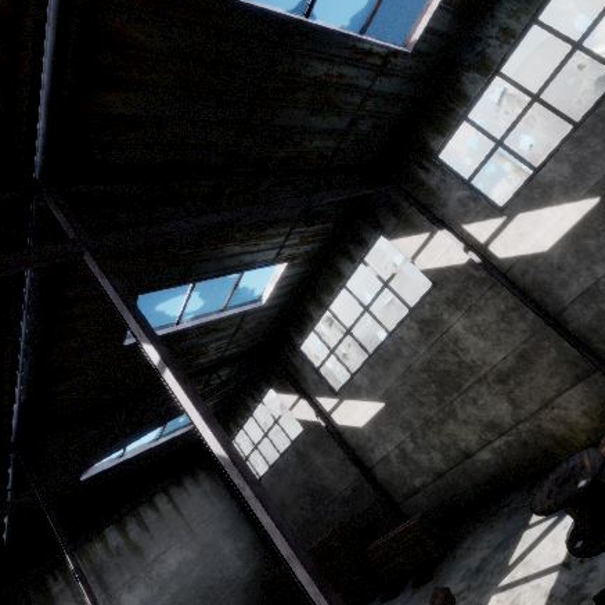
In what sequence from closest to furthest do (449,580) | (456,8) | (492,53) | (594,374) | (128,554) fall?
1. (456,8)
2. (492,53)
3. (594,374)
4. (449,580)
5. (128,554)

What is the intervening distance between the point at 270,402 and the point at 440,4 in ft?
137

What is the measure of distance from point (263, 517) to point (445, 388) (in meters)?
8.77

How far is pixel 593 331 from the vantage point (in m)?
9.41

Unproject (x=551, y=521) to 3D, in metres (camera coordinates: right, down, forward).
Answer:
(4.77, 4.12, 9.04)

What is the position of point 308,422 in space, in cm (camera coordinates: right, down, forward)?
(21, 419, 1639)

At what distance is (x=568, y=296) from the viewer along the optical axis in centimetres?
949

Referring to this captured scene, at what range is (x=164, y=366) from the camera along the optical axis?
500 cm

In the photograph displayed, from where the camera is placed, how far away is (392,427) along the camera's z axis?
45.4 feet

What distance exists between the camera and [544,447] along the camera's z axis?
35.9 feet

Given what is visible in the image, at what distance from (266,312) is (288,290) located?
3.44ft

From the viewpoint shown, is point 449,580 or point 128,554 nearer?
point 449,580

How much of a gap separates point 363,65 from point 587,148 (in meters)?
4.66

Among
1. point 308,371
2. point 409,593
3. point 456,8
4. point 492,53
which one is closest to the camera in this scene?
point 456,8

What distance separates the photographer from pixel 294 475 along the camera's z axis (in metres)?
17.9

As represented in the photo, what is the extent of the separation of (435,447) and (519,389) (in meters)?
3.28

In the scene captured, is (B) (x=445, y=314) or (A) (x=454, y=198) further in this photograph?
(B) (x=445, y=314)

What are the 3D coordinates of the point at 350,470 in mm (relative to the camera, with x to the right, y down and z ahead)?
(1637, 5518, 15650)

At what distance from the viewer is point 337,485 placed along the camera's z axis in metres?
16.4

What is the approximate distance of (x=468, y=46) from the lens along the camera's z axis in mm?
9038

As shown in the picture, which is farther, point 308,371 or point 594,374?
point 308,371

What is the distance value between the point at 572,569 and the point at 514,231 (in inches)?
242

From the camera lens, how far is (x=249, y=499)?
459 centimetres
